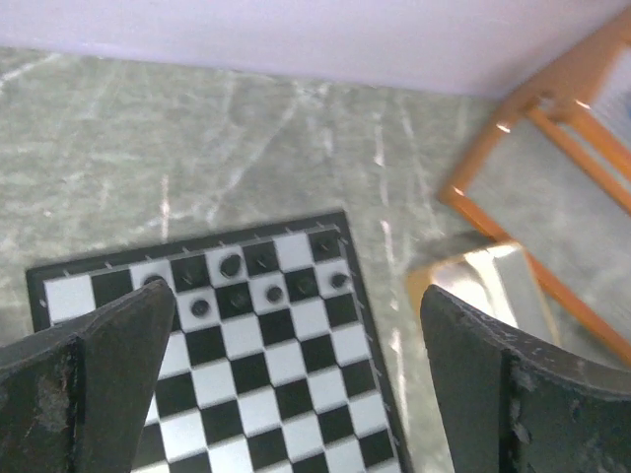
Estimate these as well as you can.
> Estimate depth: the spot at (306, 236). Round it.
41 centimeters.
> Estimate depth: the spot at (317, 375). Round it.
38 centimeters.
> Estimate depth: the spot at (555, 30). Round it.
42 centimeters.
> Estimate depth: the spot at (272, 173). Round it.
43 centimeters.
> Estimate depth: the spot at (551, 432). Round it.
7 centimeters.
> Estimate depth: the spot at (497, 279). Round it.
47 centimeters.
